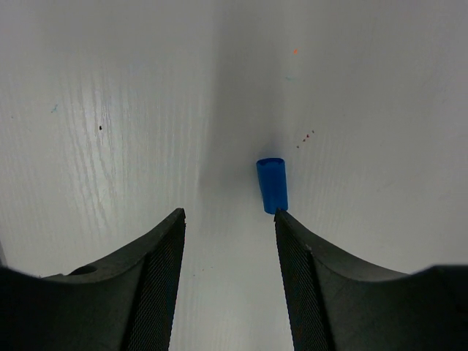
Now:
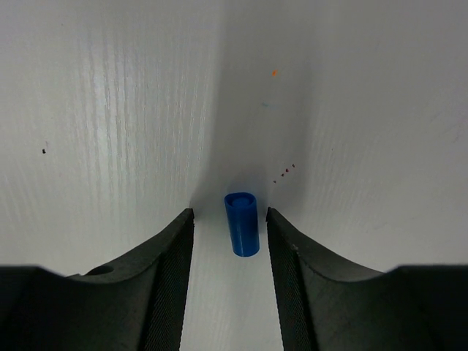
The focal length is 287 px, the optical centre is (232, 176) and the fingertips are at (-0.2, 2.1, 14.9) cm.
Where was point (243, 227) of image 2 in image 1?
[274, 187]
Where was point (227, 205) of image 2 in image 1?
[260, 166]
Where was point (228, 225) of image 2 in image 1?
[258, 187]
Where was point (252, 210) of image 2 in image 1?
[282, 170]
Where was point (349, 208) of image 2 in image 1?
[361, 168]
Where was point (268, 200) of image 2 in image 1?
[292, 164]
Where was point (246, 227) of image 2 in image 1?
[277, 186]
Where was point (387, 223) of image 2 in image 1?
[393, 181]
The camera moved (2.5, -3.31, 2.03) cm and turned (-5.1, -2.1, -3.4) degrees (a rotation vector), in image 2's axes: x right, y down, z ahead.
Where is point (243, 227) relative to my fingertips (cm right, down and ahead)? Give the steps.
Match in image 1: (274, 187)
Lens distortion: small
Corrected for the turn = (274, 187) rotated by (5.1, 2.1, 3.4) degrees = (285, 164)
Disparity in y = 164 - 227 = -63 px
Pixels from centre = 164 - 176 = -12 px
Depth = (focal length * move down - pixels from centre * move ahead) / disparity = (287 * (-3.31) - (-12) * 2.03) / (-63) = (-949.97 - (-24.36)) / (-63) = -925.61 / (-63) = 14.7 cm
Right of the camera = (x - centre x) * depth / focal length = (243 - 232) * 14.7 / 287 = 0.6 cm
Down from the camera = (y - centre y) * depth / focal length = (227 - 176) * 14.7 / 287 = 2.6 cm
Offset = (right, down, depth) - fingertips = (0.6, 2.6, 14.7) - (-0.2, 2.1, 14.9) = (0.8, 0.5, -0.2) cm
Between the fingers? yes
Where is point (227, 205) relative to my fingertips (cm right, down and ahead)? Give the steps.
Match in image 1: (260, 166)
Lens distortion: small
Corrected for the turn = (260, 166) rotated by (5.1, 2.1, 3.4) degrees = (272, 142)
Disparity in y = 142 - 205 = -63 px
Pixels from centre = 142 - 176 = -34 px
Depth = (focal length * move down - pixels from centre * move ahead) / disparity = (287 * (-3.31) - (-34) * 2.03) / (-63) = (-949.97 - (-69.02)) / (-63) = -880.95 / (-63) = 14.0 cm
Right of the camera = (x - centre x) * depth / focal length = (227 - 232) * 14.0 / 287 = -0.2 cm
Down from the camera = (y - centre y) * depth / focal length = (205 - 176) * 14.0 / 287 = 1.4 cm
Offset = (right, down, depth) - fingertips = (-0.2, 1.4, 14.0) - (-0.2, 2.1, 14.9) = (0.0, -0.7, -0.9) cm
Between the fingers? maybe
